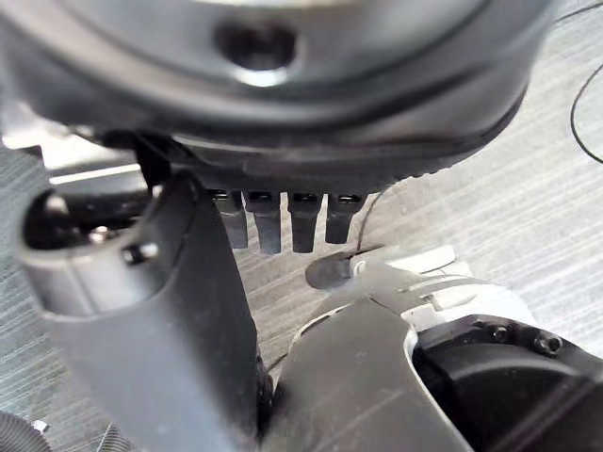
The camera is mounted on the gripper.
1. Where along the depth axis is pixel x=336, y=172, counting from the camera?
About 7.0 cm.
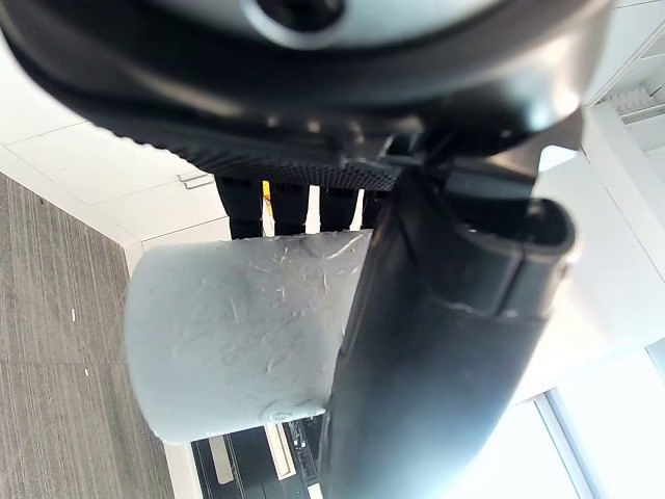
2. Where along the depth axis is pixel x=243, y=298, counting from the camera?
About 9.9 cm.
